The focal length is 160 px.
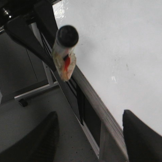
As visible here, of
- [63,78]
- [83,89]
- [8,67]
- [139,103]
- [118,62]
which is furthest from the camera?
[8,67]

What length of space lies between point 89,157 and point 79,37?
898 mm

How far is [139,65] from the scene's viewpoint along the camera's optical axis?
9.76 inches

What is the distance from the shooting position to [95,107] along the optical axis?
10.73 inches

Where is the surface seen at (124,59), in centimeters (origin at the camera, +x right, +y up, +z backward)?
(7.2, 3.5, -26.8)

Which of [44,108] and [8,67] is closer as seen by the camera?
[8,67]

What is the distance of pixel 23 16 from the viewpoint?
0.625 ft

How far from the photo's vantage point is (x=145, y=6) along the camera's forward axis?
10.47 inches

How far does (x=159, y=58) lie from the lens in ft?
0.758

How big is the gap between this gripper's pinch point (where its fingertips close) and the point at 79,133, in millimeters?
1074

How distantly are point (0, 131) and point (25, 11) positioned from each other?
127.4 cm

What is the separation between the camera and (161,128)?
209mm

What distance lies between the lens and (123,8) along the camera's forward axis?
297 millimetres

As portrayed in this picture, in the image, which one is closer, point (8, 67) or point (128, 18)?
point (128, 18)

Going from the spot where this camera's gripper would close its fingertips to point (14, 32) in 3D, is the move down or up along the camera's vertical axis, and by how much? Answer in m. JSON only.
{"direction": "up", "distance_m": 0.080}

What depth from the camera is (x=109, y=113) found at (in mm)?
258

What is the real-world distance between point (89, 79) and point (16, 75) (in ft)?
3.438

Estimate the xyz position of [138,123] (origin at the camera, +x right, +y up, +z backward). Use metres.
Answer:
(0.032, -0.023, -0.090)

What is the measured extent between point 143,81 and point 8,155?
21.2 cm

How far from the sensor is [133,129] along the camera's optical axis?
0.291ft

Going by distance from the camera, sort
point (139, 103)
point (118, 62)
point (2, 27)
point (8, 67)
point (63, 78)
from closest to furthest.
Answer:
point (63, 78)
point (2, 27)
point (139, 103)
point (118, 62)
point (8, 67)

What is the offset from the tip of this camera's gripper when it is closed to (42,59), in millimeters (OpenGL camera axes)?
(-51, 53, -70)

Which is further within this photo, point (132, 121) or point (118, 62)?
point (118, 62)

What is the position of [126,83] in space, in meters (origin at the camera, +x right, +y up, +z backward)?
(0.071, -0.005, -0.255)

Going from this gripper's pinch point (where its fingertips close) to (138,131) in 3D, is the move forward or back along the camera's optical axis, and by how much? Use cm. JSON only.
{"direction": "back", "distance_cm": 3.5}

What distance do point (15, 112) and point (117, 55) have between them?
49.14 inches

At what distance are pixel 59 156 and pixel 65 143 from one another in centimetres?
8.8
